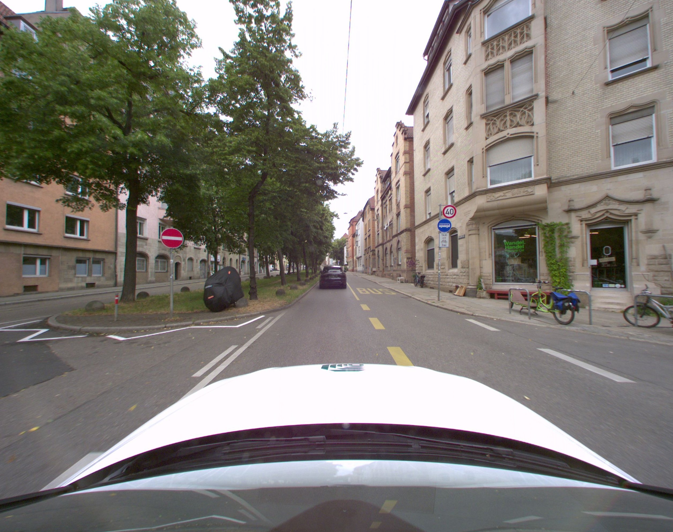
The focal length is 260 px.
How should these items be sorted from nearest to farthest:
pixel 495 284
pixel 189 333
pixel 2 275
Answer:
pixel 189 333
pixel 495 284
pixel 2 275

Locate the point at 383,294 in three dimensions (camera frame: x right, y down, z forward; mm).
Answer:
(2660, 1607, 14639)

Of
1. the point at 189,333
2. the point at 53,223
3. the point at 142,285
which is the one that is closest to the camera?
the point at 189,333

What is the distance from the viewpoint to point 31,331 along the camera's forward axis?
22.6 ft

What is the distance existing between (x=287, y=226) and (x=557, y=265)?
59.1 ft

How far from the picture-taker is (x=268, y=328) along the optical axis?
6544 millimetres

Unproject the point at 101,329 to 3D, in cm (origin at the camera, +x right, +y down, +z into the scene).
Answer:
(-628, 167, 700)

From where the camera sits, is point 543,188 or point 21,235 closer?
point 543,188

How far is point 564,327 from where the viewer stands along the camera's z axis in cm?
663

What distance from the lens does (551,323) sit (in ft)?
22.7

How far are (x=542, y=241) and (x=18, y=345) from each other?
1678 cm

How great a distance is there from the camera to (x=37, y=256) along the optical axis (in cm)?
1635

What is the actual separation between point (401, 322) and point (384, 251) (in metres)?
28.7

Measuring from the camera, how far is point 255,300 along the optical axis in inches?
408

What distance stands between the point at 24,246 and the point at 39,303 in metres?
5.53

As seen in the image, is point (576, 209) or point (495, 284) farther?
point (495, 284)

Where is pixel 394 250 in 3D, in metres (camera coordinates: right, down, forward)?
(6.44, -1.67, 28.62)

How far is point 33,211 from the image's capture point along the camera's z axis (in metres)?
16.1

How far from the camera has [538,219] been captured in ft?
36.5

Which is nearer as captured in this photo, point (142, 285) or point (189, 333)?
point (189, 333)

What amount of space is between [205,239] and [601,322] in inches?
691

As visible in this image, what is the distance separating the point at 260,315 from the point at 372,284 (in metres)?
15.6

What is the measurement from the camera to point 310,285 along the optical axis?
1898cm
